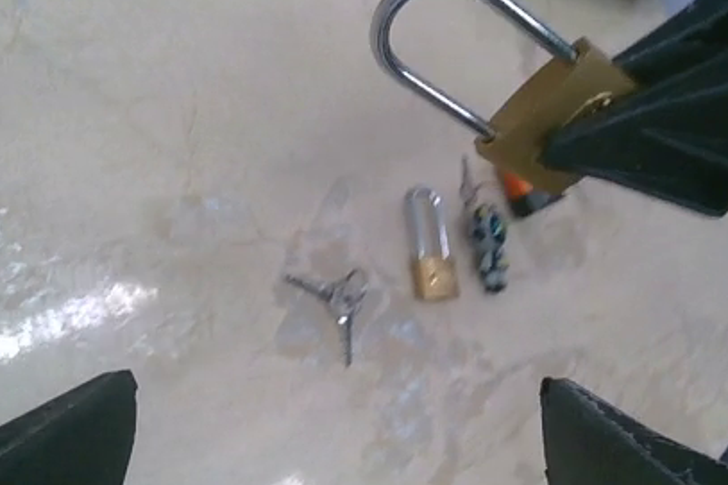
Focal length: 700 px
- the padlock at pixel column 562, row 106 separation from fingertips (m): 0.159
- the small brass-and-steel lock at pixel column 428, row 246 depth along approach from the jaw tips (m): 0.228
- the small silver key at pixel column 335, row 299 from gripper fingertips (m): 0.242
- the small brass-and-steel lock at pixel column 428, row 246 lateral displacement from the fingertips (m; use signs: + is right): 0.045
- the steel shackle at pixel column 437, row 33 z distance from camera (m): 0.500
- the steel shackle at pixel column 437, row 33 sideways distance from gripper (m; positive means right): 0.057
